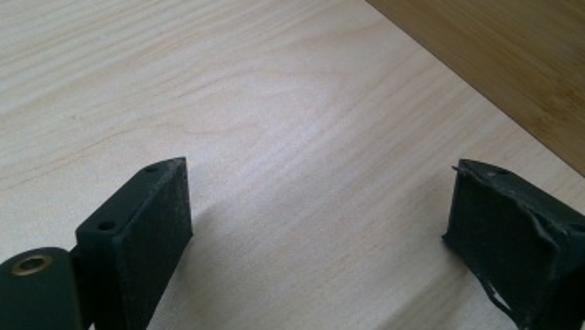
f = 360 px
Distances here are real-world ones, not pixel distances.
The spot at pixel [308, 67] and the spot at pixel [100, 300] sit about 0.10 meters from each other.
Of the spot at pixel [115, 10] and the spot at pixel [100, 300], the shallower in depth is the spot at pixel [100, 300].
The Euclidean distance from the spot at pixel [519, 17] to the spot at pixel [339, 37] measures 0.06 meters.
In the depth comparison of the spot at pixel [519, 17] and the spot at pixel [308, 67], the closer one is the spot at pixel [519, 17].
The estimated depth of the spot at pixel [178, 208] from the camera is 0.08 meters.
